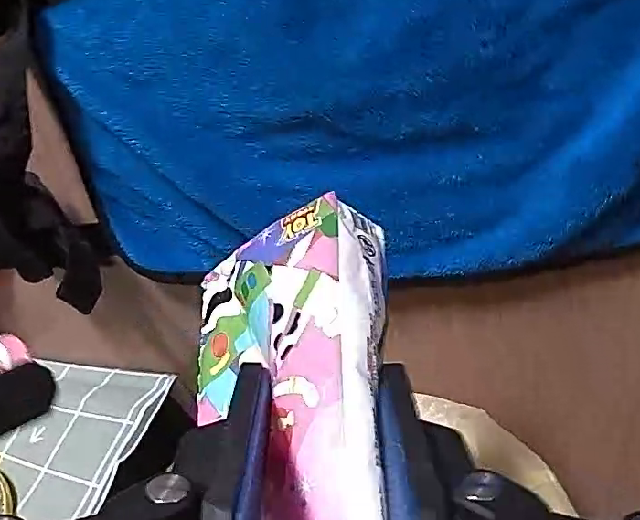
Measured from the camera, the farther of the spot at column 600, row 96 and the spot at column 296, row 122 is the spot at column 296, row 122.
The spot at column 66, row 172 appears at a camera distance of 30.2 centimeters.
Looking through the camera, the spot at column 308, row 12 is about 20.9 centimeters away.
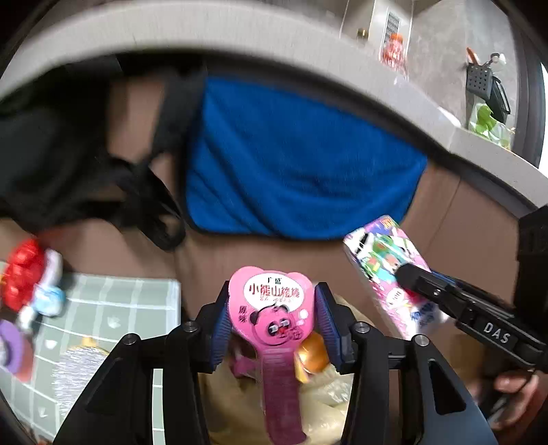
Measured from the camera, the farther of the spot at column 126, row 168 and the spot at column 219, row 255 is the spot at column 219, row 255.
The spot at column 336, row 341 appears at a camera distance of 7.1 centimeters.
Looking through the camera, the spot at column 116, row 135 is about 14.8 centimeters away.
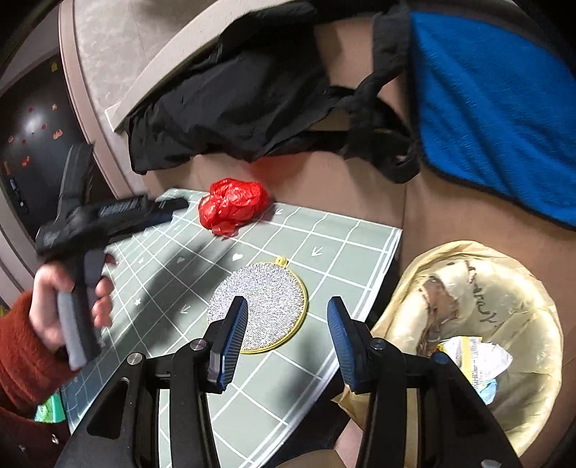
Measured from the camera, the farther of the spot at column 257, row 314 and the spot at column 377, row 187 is the spot at column 377, row 187.
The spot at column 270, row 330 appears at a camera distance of 19.5 centimeters.
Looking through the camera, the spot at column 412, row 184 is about 20.9 centimeters away.
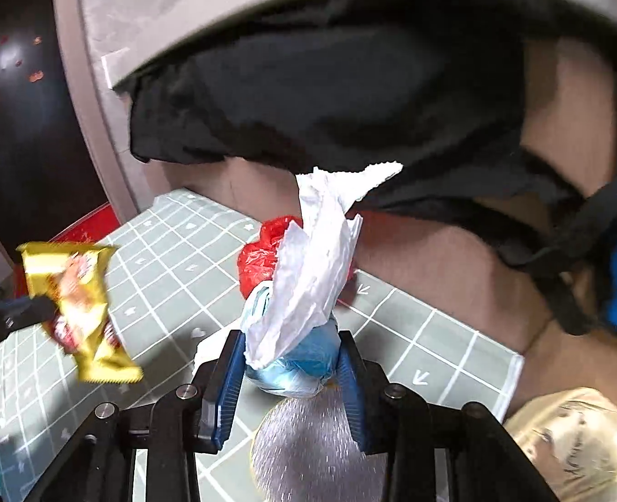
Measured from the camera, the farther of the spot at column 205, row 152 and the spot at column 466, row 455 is the spot at column 205, row 152.
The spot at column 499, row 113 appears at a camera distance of 12.8 centimeters.
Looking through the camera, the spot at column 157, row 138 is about 42.1 centimeters away.
